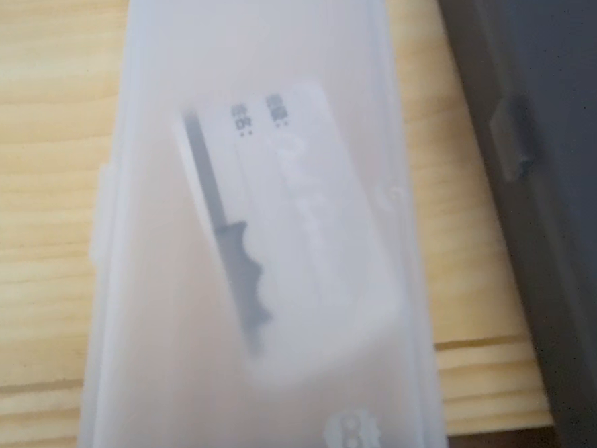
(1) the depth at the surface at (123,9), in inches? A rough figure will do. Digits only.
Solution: 7
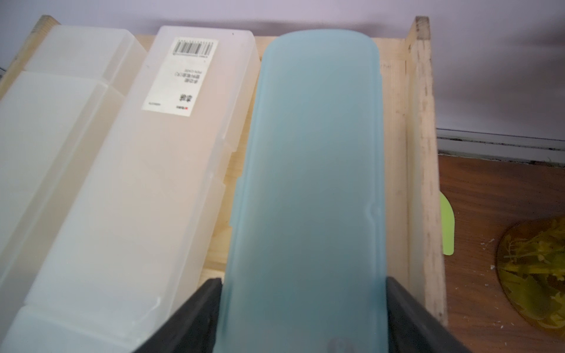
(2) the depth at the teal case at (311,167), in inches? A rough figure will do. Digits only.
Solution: 4
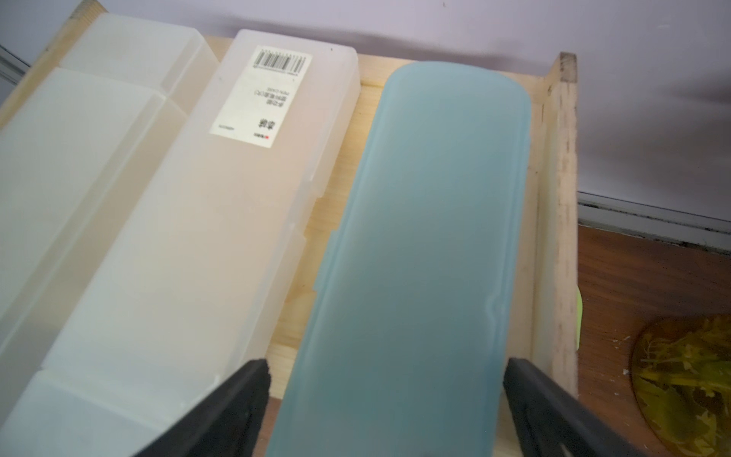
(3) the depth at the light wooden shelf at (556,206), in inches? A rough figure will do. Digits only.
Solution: 5
